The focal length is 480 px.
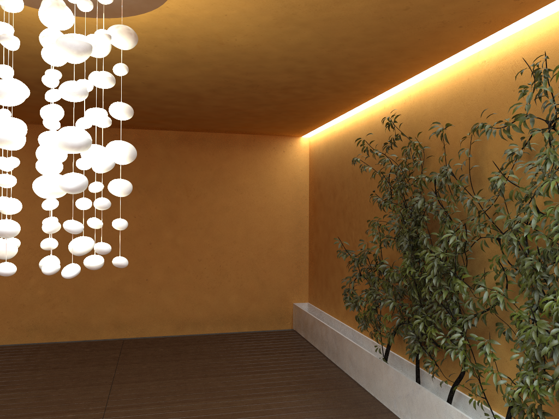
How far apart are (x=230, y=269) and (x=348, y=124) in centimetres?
282

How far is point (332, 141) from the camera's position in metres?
6.62

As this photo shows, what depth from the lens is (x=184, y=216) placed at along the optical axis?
7.14 meters

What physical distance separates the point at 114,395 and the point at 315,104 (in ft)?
12.0

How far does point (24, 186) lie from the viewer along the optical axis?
6.61 metres

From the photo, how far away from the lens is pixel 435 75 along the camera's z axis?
416 cm

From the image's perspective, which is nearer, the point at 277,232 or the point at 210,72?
the point at 210,72

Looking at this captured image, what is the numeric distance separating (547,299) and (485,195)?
3.64ft

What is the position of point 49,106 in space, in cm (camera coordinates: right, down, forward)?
(-119, -53, 251)

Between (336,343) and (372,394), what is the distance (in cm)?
102

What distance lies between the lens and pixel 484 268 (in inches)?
139

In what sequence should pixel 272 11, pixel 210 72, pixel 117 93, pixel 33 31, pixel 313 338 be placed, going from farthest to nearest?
1. pixel 313 338
2. pixel 117 93
3. pixel 210 72
4. pixel 33 31
5. pixel 272 11

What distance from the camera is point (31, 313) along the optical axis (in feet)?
21.7

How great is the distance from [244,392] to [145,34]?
341cm

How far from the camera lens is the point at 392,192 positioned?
4.90 meters

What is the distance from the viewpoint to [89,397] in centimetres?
465

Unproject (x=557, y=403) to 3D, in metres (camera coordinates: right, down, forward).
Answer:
(1.65, 1.16, 2.87)

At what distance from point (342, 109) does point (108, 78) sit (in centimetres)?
374

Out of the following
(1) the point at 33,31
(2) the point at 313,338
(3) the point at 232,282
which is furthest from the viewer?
(3) the point at 232,282

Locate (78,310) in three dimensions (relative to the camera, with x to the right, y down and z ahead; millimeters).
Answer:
(-2813, 1416, 6768)

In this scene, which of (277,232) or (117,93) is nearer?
(117,93)

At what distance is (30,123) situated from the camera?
6.59 metres

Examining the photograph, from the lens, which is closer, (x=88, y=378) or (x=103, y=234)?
(x=88, y=378)
